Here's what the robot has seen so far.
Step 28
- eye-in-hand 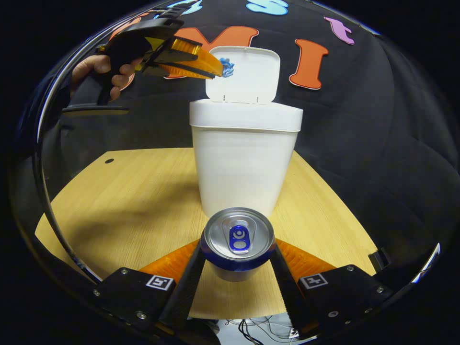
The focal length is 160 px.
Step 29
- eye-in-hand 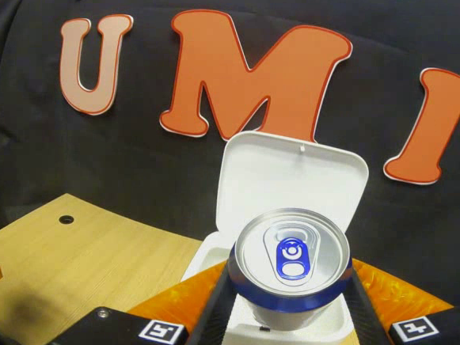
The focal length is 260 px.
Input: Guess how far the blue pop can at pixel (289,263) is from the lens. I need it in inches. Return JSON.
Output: {"result_in": 4.2}
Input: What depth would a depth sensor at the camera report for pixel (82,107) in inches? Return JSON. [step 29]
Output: {"result_in": 22.6}
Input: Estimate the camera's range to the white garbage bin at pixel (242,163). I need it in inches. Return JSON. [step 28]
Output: {"result_in": 9.6}
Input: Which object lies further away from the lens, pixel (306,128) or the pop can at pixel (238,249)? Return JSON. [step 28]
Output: {"result": "pixel (306,128)"}
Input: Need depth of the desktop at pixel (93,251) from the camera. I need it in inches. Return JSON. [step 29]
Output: {"result_in": 22.5}
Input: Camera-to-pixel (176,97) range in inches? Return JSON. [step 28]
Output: {"result_in": 20.4}
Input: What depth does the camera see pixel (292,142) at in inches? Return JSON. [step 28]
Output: {"result_in": 8.8}
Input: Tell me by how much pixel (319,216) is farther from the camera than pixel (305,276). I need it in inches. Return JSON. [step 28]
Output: {"result_in": 10.1}
